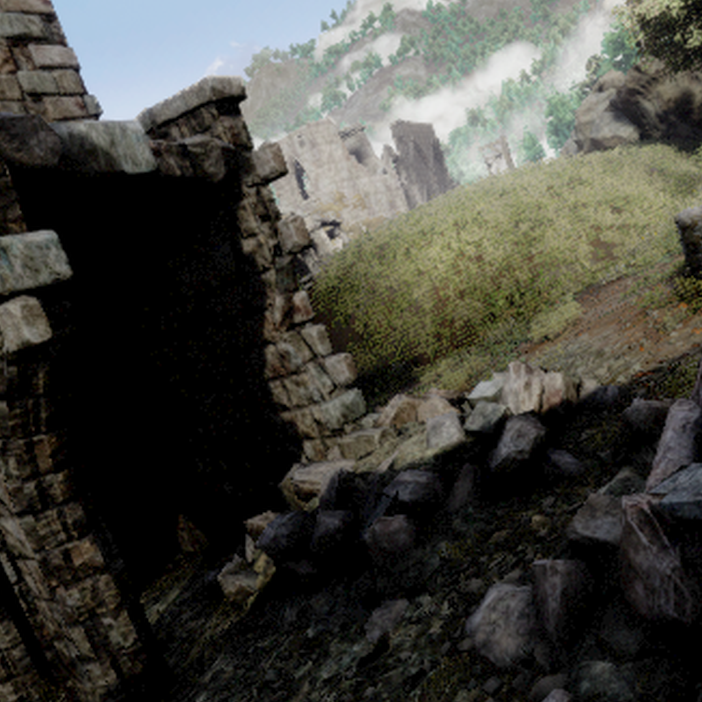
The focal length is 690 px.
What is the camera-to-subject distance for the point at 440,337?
14.4m

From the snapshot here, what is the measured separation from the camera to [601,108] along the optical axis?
32.7m

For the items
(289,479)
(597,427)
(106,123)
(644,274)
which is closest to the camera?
(597,427)

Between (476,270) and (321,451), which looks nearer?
(321,451)

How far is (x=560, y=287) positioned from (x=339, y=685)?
9501mm

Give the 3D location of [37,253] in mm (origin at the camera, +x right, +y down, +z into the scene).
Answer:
(-2081, -666, 5141)

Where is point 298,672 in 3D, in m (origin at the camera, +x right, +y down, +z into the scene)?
(-0.34, 2.35, 5.11)

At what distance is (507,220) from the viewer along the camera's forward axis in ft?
47.4

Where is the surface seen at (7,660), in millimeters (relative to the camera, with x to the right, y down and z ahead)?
(-3703, 3443, 8296)

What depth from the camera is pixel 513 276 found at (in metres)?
13.5

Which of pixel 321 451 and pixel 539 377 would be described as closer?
pixel 539 377

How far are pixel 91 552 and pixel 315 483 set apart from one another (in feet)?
7.01

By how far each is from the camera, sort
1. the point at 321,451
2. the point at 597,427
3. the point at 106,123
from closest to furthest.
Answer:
the point at 597,427 → the point at 106,123 → the point at 321,451

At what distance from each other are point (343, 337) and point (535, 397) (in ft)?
37.5

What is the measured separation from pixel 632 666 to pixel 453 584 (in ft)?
6.13

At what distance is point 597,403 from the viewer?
6211mm

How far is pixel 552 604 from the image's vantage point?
12.1 ft

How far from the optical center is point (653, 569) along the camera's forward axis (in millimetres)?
2990

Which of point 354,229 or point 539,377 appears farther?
point 354,229

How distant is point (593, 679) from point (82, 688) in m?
5.23

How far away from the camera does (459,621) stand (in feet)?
14.5

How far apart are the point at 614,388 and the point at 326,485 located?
9.57 ft

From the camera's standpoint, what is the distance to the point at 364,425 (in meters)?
8.27
